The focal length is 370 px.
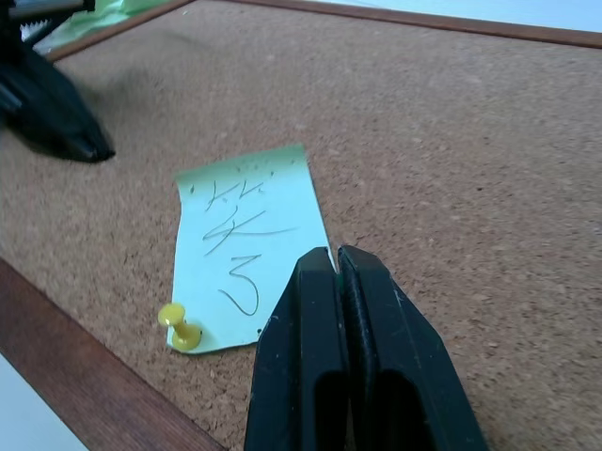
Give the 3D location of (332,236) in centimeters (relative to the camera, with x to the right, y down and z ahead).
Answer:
(1.2, 0.4, 12.6)

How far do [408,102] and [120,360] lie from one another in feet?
0.534

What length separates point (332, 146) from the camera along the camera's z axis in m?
0.161

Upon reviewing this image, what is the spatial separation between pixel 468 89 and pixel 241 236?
13.9cm

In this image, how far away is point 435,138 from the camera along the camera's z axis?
0.158 m

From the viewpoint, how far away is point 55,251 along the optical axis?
132 millimetres

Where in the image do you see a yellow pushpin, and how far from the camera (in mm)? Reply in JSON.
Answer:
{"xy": [180, 327], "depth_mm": 94}

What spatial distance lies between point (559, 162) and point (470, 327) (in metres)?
0.086

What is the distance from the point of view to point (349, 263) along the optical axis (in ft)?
0.298

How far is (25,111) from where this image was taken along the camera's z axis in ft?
0.517

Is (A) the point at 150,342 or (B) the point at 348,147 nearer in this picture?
(A) the point at 150,342

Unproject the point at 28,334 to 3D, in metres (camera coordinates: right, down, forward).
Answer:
(-0.079, 0.033, 0.107)

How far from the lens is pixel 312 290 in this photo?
0.076 m

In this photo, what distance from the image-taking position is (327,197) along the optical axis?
13.9cm

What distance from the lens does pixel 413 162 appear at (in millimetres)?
149

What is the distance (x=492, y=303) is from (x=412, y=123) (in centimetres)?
9.4

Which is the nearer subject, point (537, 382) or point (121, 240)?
point (537, 382)

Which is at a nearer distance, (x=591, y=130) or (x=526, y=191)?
(x=526, y=191)
